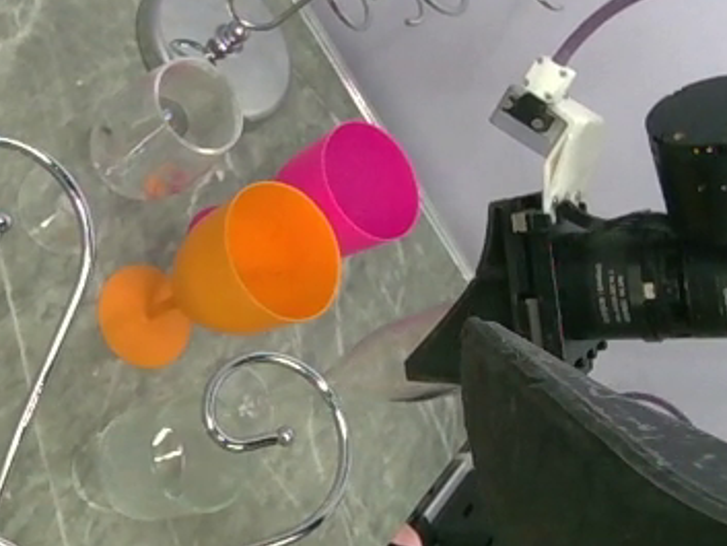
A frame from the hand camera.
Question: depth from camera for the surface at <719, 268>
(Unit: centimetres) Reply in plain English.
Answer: I'd say 42.6 centimetres.

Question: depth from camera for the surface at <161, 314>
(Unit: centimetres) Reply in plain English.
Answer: I'd say 63.0 centimetres.

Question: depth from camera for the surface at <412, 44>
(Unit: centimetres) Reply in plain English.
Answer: I'd say 85.6 centimetres.

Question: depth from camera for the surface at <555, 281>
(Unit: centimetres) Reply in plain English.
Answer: I'd say 46.0 centimetres.

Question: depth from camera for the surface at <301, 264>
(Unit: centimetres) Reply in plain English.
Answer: I'd say 55.2 centimetres.

